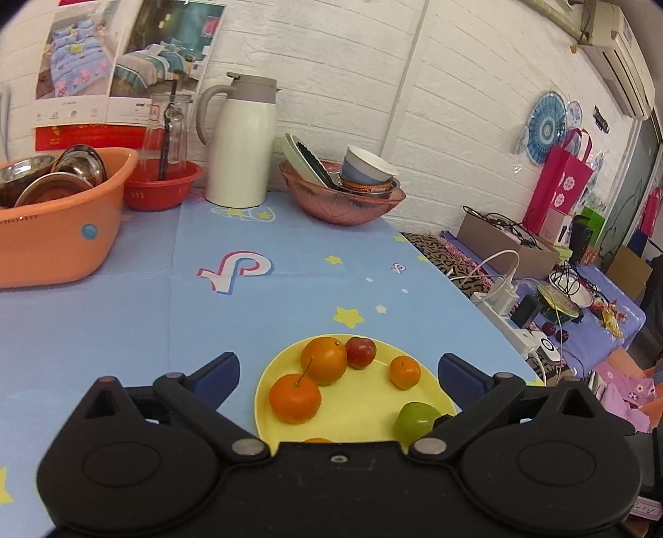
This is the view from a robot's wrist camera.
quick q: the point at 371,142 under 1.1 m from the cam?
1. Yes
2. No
1
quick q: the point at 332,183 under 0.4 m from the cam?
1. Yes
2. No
2
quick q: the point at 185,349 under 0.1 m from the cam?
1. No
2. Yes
1
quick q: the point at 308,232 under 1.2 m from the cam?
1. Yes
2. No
1
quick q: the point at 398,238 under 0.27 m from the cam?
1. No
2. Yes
1
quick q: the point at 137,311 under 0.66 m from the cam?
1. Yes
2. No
1
